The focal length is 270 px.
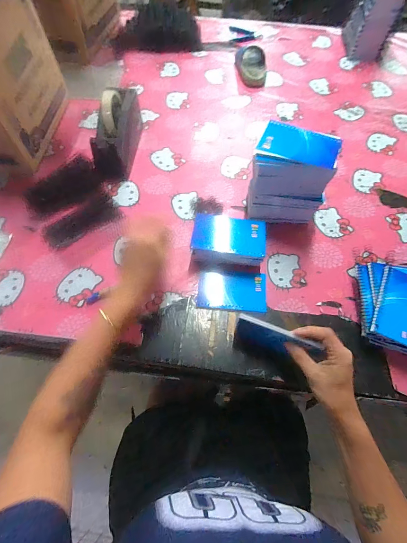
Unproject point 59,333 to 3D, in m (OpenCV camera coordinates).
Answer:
(-0.260, 0.114, 0.468)

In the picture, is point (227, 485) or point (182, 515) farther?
point (227, 485)

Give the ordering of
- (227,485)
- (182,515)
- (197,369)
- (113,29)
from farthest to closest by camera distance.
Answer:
(113,29), (197,369), (227,485), (182,515)

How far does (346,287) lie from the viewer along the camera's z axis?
527 mm

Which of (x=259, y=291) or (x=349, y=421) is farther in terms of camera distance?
(x=259, y=291)

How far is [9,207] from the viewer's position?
1.955ft

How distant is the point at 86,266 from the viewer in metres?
0.538

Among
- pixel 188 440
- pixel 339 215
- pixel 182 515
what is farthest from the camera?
pixel 339 215

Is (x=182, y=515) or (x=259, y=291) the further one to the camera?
(x=259, y=291)

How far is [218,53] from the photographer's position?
91.5cm

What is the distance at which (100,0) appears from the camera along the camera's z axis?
0.899m

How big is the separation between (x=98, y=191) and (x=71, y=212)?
0.080 metres

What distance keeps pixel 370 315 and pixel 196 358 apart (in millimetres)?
306

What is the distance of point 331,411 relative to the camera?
367 mm

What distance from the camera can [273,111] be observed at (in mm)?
791

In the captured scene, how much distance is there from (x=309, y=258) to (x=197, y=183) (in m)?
0.310

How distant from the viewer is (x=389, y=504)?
0.324m

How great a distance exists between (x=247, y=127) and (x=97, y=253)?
0.530 meters

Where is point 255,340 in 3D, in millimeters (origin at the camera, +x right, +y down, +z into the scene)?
(92, 125, 470)

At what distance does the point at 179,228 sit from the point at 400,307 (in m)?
0.434

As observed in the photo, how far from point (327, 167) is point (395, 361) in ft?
1.142

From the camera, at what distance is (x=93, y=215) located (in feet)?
1.959

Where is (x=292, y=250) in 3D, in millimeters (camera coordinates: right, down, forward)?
(185, -42, 564)
